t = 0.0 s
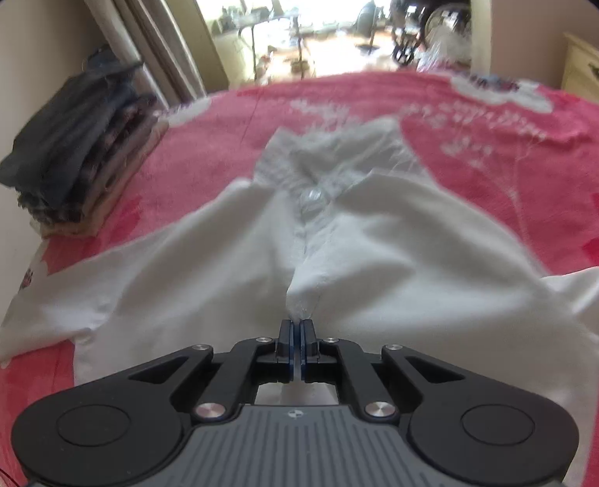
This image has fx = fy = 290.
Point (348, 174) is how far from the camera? Around 10.9 inches.
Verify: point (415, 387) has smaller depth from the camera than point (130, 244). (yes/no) yes
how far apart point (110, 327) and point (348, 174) The distance is about 10.9 inches.
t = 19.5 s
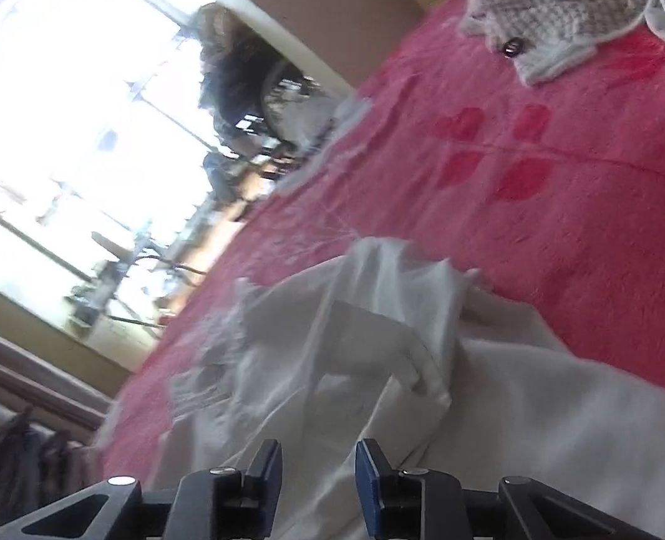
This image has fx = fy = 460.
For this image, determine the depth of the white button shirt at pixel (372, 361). It's about 10.6 inches away.
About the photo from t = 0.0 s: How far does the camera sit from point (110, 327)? Roughly 9.0 inches.
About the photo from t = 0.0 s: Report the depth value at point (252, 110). Looks like 16.4 inches.
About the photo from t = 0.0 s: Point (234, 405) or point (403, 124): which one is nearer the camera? Going with point (234, 405).
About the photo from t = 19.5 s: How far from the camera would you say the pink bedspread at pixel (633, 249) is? The depth is 8.1 inches.
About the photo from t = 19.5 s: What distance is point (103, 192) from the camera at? 111.8 inches or so.
